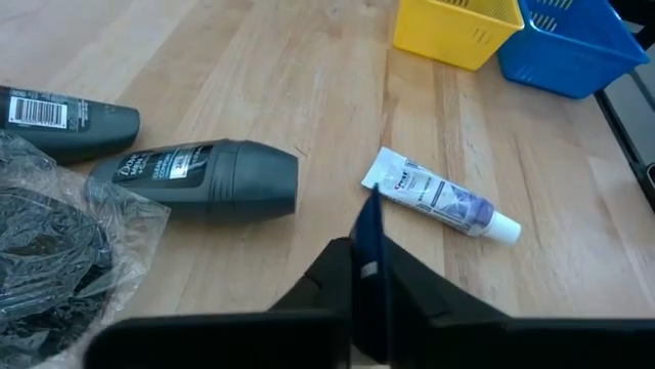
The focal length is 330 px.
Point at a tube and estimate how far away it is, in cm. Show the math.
Location: (412, 186)
Edge pixels: (373, 165), (516, 237)
Span in the image = √((516 − 373)² + (237 − 165)²) = 160 px
Physical span ≈ 10.0 cm
Distance from the camera = focal length × physical span / span in the image = 330 × 10.0 / 160 = 20.6 cm
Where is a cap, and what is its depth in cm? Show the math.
Location: (504, 232)
Edge pixels: (491, 223), (518, 237)
Span in the image = √((518 − 491)² + (237 − 223)²) = 30 px
Physical span ≈ 1.9 cm
Distance from the camera = focal length × physical span / span in the image = 330 × 1.9 / 30 = 20.9 cm
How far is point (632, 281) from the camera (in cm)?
22.2
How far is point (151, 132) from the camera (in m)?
0.214
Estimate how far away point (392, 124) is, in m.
0.266
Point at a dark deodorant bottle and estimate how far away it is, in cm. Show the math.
Location: (223, 179)
Edge pixels: (91, 173), (296, 184)
Span in the image = √((296 − 91)² + (184 − 173)²) = 205 px
Physical span ≈ 10.5 cm
Distance from the camera = focal length × physical span / span in the image = 330 × 10.5 / 205 = 16.9 cm
